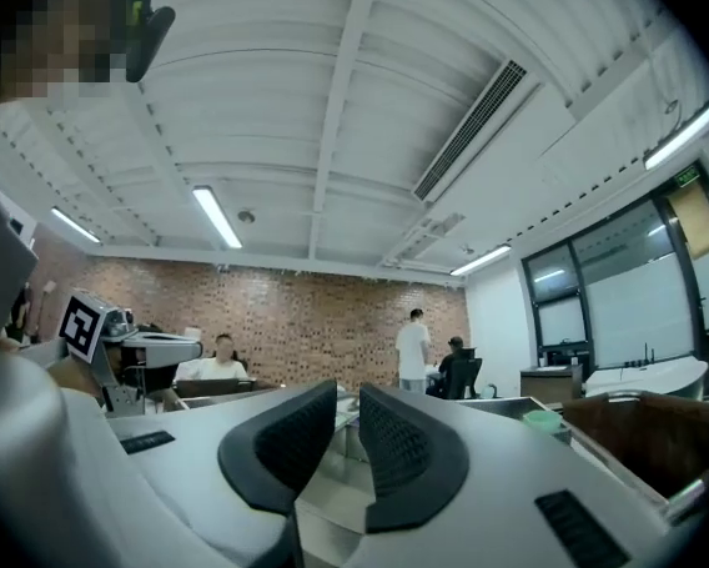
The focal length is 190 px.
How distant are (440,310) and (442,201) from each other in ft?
10.12

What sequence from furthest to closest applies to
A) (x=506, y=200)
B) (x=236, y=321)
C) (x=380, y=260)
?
(x=380, y=260) > (x=236, y=321) > (x=506, y=200)

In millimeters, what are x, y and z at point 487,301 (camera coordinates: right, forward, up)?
(3143, 3985, -389)

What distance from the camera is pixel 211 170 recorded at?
1.97m

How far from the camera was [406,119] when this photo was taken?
148.6 cm

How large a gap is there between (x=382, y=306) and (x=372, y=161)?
9.461 ft

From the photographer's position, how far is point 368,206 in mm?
2716

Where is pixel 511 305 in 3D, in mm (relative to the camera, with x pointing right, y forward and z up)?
(3313, 3379, -418)

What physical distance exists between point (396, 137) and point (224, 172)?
222.8 centimetres

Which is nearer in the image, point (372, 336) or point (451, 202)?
point (451, 202)

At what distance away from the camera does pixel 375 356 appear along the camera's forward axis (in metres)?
3.73

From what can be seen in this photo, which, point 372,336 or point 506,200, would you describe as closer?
point 506,200

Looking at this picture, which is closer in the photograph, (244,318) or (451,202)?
(451,202)

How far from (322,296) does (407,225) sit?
2.15 m

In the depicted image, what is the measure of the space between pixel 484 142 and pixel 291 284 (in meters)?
3.73

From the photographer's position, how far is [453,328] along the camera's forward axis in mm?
4348

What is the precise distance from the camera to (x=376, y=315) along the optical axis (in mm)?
4013

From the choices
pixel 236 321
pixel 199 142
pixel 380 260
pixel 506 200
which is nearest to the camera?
pixel 199 142

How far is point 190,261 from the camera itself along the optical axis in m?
3.38

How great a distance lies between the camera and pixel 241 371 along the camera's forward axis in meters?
1.95

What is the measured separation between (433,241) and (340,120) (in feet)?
7.96

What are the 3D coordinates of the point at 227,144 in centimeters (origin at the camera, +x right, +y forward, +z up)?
(-149.8, 171.4, 171.8)

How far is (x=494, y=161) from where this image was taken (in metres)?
1.42
